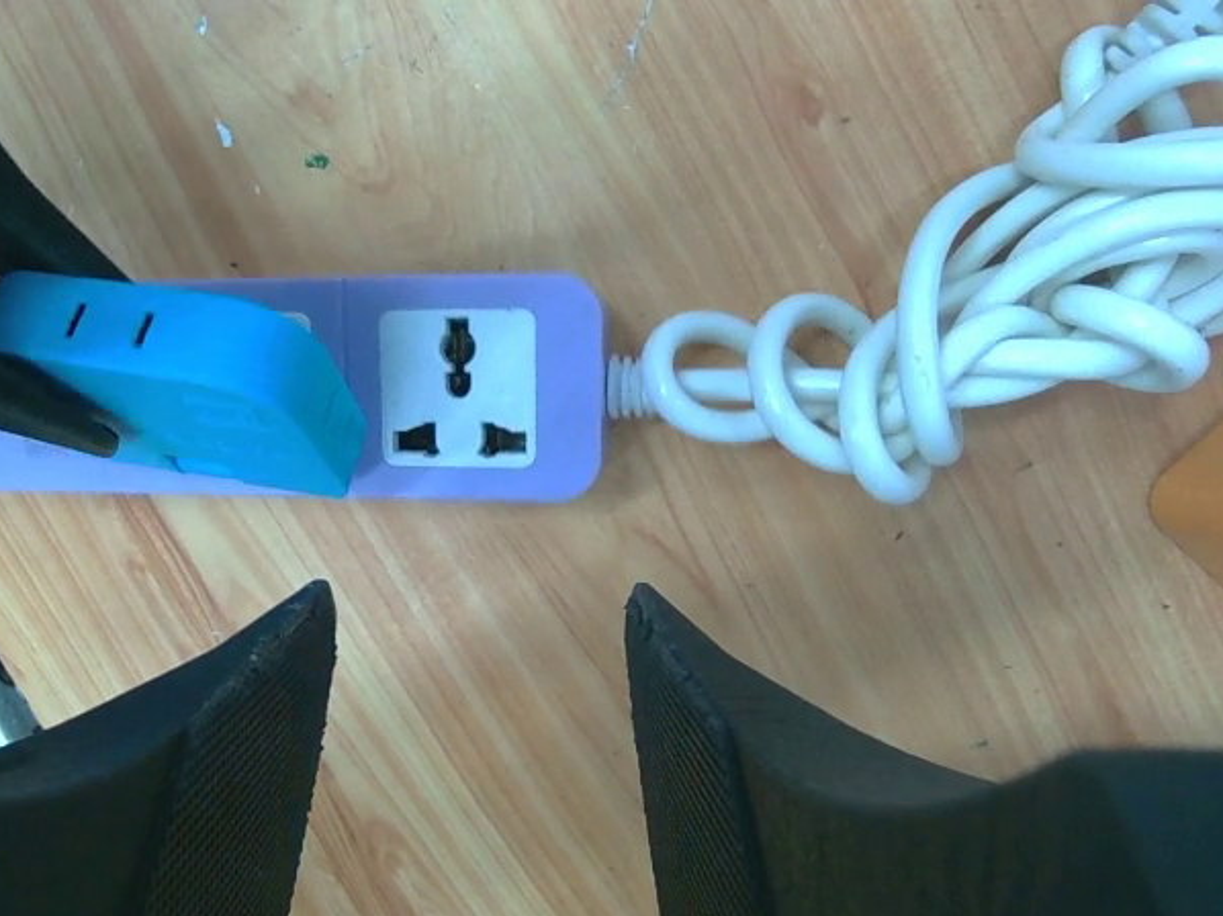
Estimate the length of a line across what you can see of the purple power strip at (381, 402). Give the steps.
Real size ≈ 4.7 cm
Endpoints: (379, 276), (383, 496)
Size in pixels = √((383 − 379)² + (496 − 276)²) = 220 px
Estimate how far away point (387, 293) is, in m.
0.186
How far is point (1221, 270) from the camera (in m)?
0.163
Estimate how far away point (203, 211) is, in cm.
22.3
